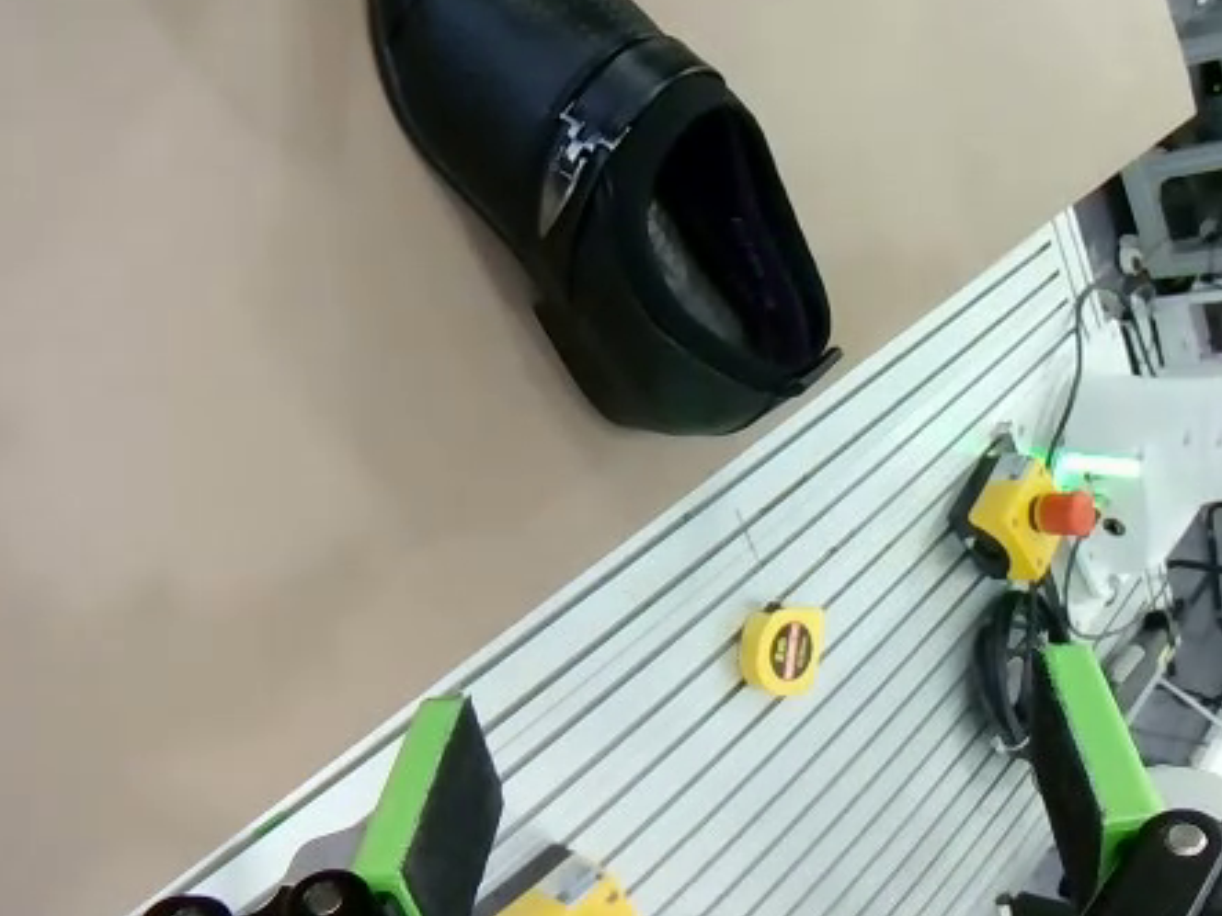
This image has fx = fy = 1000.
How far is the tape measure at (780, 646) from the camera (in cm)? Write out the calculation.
True span ≈ 5.7 cm
Edges: (777, 693), (783, 608)
Span in pixels = sqrt((783 - 777)^2 + (693 - 608)^2) = 85 px
Depth = focal length * true span / span in pixels = 1000 * 5.7 / 85 = 67.1 cm
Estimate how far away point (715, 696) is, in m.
0.63
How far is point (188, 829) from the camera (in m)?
0.29
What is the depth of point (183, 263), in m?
0.29
